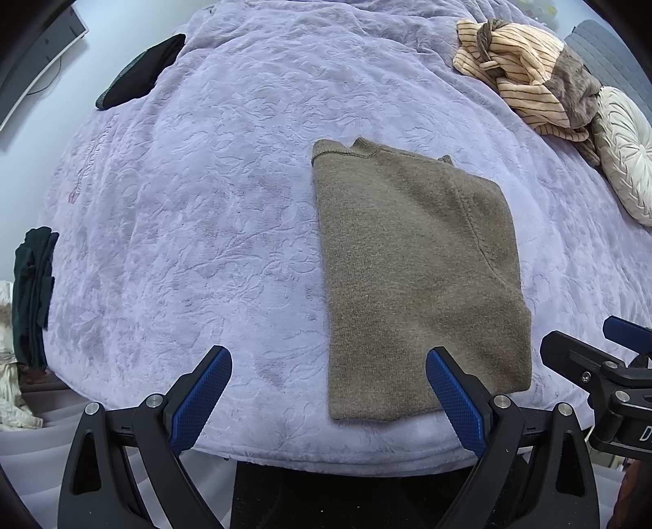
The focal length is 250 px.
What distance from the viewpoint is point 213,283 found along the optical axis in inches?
9.97

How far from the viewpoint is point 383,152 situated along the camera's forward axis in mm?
257

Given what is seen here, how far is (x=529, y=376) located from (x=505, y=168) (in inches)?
12.24

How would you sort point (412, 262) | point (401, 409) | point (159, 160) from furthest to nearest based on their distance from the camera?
point (159, 160) → point (412, 262) → point (401, 409)

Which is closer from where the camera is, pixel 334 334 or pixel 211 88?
pixel 334 334

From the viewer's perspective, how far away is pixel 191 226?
0.886 feet

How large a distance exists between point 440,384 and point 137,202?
41.8cm

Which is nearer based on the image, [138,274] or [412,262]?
[412,262]

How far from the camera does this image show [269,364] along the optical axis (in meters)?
0.23

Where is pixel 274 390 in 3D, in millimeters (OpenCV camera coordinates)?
(-51, 109, 217)

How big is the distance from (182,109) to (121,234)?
0.809 ft

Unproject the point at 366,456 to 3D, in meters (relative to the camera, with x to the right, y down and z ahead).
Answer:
(0.039, 0.178, 0.200)

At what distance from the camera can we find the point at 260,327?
9.46 inches

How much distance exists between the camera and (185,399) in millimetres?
67

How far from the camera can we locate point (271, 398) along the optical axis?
215mm

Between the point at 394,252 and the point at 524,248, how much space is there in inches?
8.55

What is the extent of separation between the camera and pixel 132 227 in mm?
277

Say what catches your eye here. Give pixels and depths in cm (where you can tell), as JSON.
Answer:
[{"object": "folded olive-brown knit sweater", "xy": [415, 269], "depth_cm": 20.3}, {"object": "round cream cushion", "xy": [627, 155]}, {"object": "lilac bedspread", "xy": [195, 212], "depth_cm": 27.5}]
